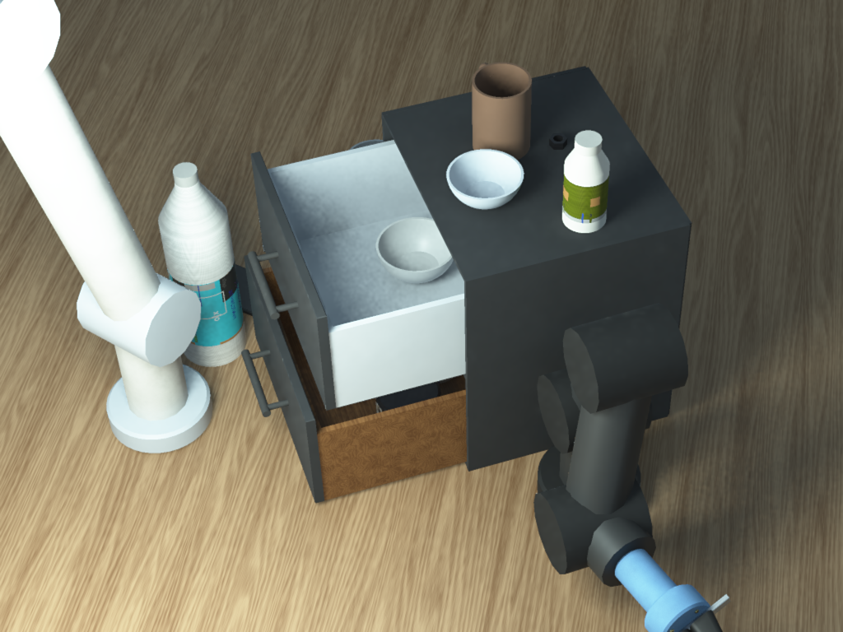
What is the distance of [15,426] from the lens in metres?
2.188

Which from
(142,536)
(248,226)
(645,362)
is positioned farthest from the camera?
(248,226)

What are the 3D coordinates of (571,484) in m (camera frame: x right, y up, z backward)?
(0.168, -0.189, -1.870)

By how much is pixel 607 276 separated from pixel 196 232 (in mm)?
520

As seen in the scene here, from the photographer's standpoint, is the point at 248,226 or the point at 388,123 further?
the point at 248,226

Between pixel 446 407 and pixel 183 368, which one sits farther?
pixel 183 368

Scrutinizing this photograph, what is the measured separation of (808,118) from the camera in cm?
258.4

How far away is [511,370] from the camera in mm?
2004

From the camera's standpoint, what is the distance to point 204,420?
85.03 inches

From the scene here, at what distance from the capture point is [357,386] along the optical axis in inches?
76.88

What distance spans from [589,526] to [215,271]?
0.605m

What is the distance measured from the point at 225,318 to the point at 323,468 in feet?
0.925

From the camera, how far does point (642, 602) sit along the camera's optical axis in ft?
5.969

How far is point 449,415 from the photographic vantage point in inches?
80.45

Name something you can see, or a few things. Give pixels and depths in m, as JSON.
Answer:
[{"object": "bowl", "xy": [485, 178], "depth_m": 1.986}]

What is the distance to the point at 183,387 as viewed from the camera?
214.1 centimetres

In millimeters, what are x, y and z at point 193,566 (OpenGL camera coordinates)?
(-277, -304, -2023)

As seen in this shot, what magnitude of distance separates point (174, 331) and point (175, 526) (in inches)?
9.61
